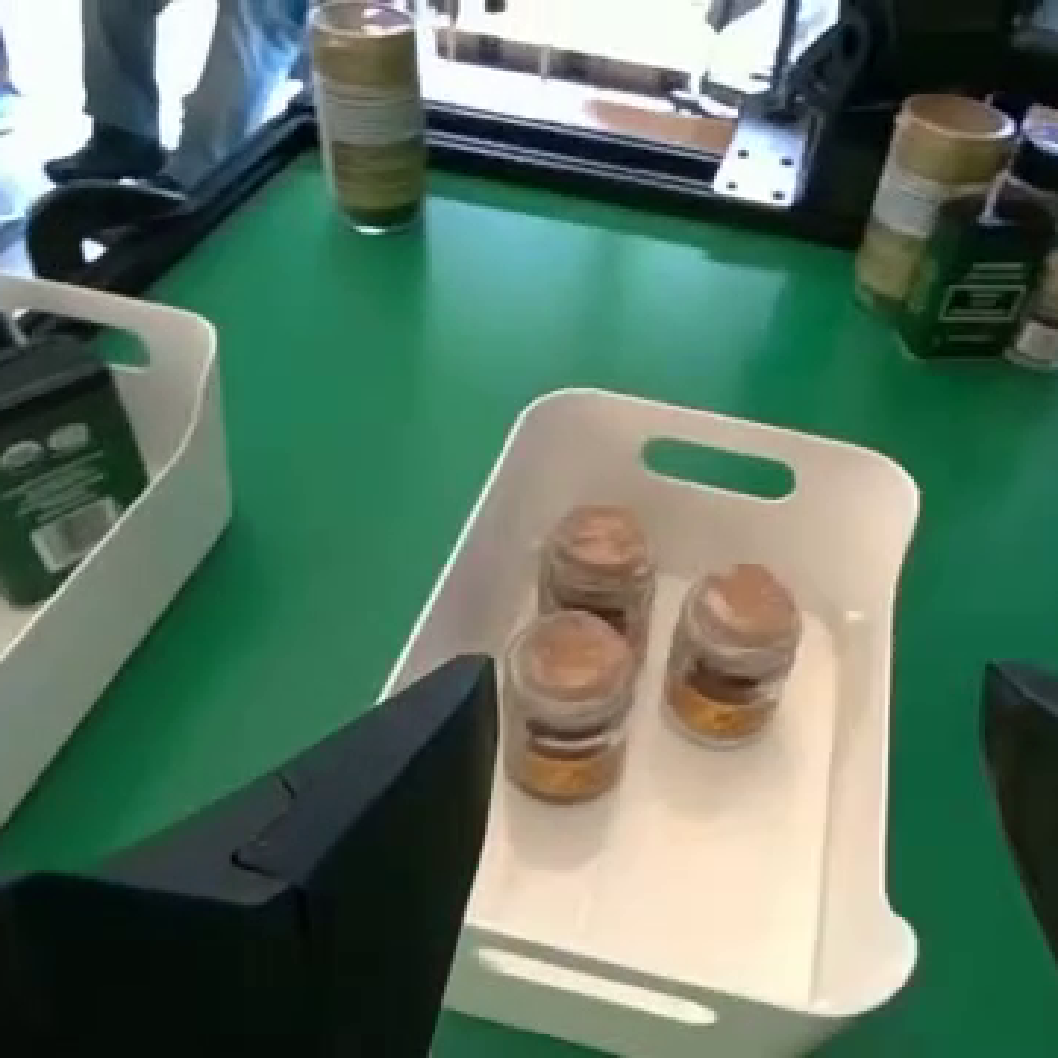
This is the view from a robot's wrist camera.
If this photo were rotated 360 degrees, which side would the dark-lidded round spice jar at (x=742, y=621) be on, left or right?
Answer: right
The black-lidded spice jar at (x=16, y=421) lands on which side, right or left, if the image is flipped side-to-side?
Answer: right
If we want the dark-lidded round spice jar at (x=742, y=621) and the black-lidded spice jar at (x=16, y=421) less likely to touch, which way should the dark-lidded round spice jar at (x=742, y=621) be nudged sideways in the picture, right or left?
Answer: right
